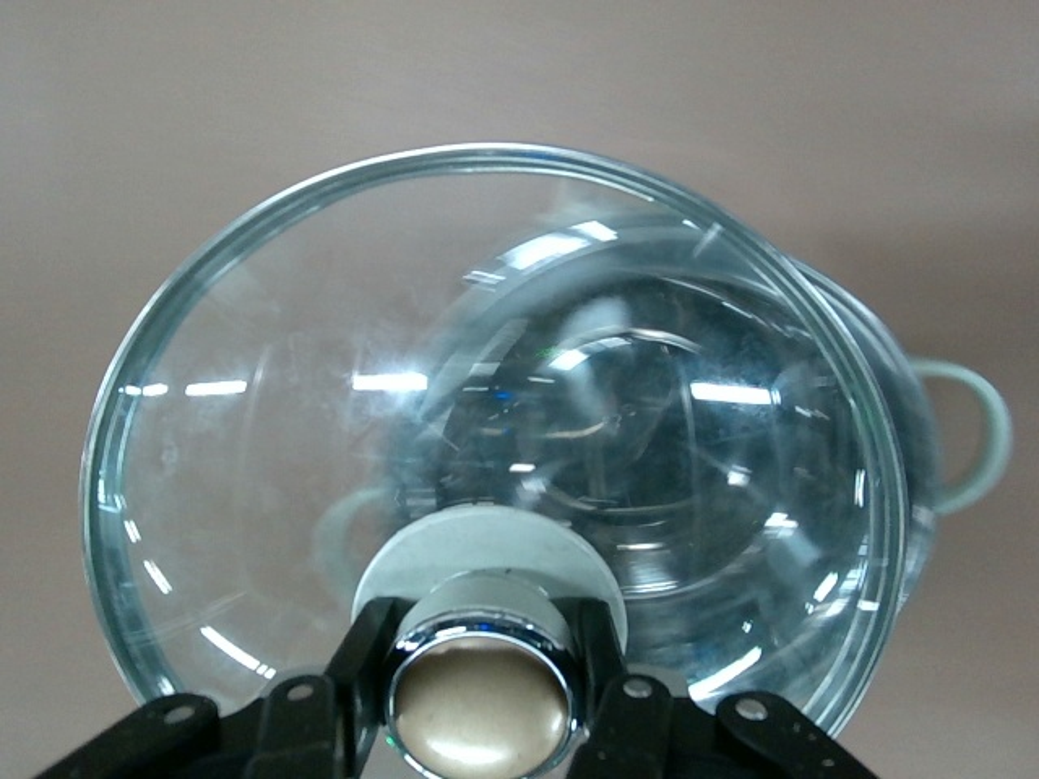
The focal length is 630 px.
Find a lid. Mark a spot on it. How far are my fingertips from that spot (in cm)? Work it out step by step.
Where the fingertips would meet: pixel (485, 634), depth ≈ 16.4 cm
Lid: pixel (536, 328), depth ≈ 21.8 cm
Forward = object depth − fingertip depth = 21.8 − 16.4 = 5.4 cm
Right of the fingertips ≈ 1.4 cm
Down from the fingertips ≈ -8.6 cm
Distance = √(forward² + right² + down²) = √(5.4² + 1.4² + (-8.6)²) = 10.3 cm
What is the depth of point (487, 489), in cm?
22.6
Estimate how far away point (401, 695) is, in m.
0.133
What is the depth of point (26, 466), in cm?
41.9
